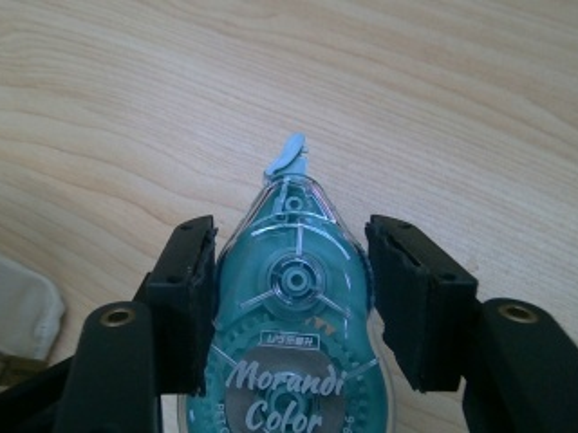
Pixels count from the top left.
(1) Range to the dispenser at (291, 305)? I need it in millimetres. Format: JSON
Solution: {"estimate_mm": 82}
(2) Range to the point at (360, 67)? I need it in millimetres. Format: JSON
Solution: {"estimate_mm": 195}
(3) Range to the point at (185, 294)? I need it in millimetres. Format: JSON
Solution: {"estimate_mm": 69}
